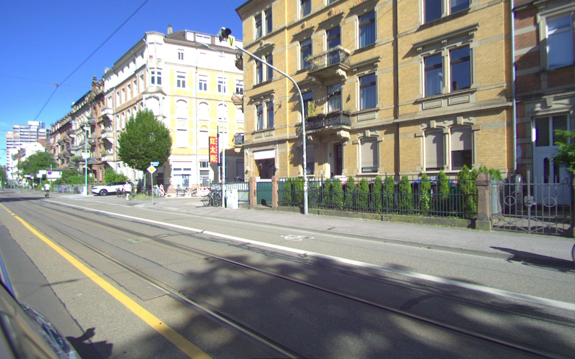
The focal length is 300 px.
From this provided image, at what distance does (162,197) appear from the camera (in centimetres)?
3260

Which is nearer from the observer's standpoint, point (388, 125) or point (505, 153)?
point (505, 153)

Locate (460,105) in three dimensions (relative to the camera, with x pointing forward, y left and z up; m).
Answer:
(13.91, -8.25, 3.32)

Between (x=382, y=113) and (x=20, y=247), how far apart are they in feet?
52.9

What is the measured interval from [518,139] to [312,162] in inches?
441

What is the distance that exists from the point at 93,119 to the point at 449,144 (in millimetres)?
60954

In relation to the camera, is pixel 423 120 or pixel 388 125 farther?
pixel 388 125

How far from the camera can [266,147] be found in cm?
2323

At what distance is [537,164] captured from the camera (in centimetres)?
1236

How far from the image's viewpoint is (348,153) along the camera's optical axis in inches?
717

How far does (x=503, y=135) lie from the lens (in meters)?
12.8

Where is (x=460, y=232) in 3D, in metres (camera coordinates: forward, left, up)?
(8.34, -4.95, -1.46)

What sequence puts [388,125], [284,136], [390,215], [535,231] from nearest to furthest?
[535,231] < [390,215] < [388,125] < [284,136]

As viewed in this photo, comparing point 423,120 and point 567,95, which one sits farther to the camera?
point 423,120

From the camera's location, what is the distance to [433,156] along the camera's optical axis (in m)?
14.9

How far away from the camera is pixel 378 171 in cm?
1685

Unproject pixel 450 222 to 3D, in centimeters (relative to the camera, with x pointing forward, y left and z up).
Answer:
(880, -493, -125)

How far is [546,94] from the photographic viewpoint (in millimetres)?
11889

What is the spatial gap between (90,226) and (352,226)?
954 cm

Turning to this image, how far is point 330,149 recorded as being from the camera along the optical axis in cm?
2010

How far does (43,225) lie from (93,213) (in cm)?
456

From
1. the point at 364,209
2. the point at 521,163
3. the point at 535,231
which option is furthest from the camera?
the point at 521,163

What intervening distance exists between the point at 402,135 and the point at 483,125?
3635mm
